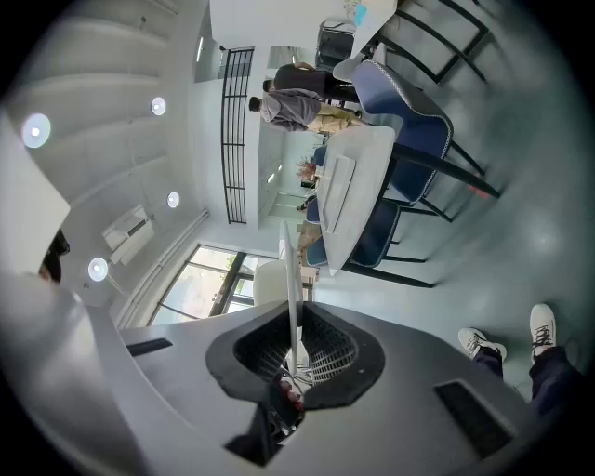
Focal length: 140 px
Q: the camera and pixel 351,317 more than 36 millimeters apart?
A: Yes.
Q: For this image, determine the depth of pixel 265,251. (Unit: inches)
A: ~173.8 inches.
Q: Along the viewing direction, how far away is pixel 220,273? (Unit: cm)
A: ~382.1 centimeters.
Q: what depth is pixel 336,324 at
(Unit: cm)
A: ~6.9 centimeters.
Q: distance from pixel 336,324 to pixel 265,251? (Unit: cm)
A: ~451.6 centimeters.
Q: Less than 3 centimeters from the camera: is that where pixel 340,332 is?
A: No.
